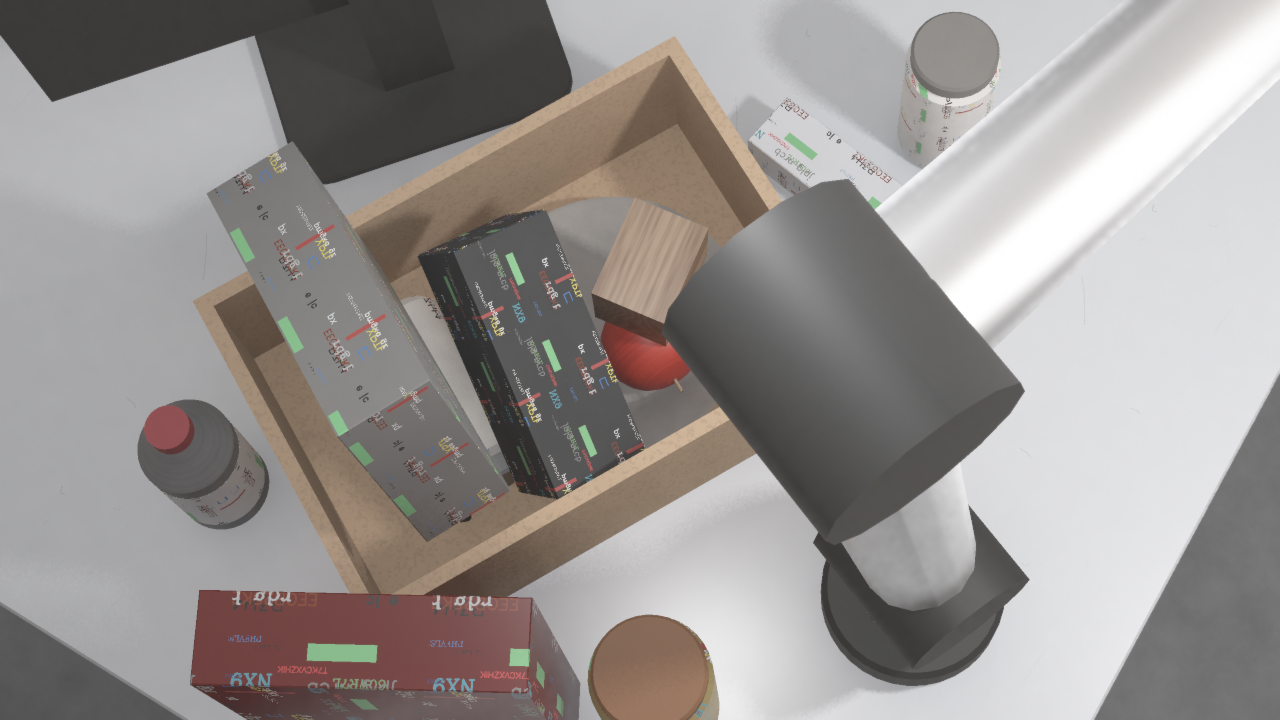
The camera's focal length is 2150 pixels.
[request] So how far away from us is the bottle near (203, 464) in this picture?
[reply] approx. 1.43 m
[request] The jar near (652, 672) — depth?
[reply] approx. 1.34 m
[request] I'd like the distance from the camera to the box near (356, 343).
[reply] approx. 1.28 m
